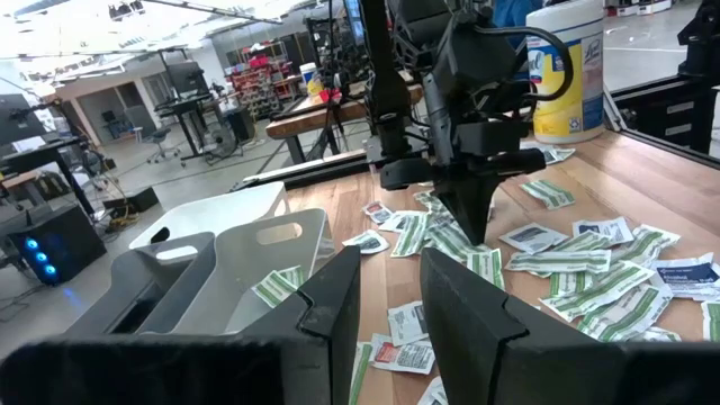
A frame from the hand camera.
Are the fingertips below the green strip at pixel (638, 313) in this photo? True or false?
false

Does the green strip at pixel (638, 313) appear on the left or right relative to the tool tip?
right

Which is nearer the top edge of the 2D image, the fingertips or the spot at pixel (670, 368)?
the fingertips

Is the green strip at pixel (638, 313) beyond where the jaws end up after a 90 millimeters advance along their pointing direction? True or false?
true

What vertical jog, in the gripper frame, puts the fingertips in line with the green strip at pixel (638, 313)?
down by 118 millimeters

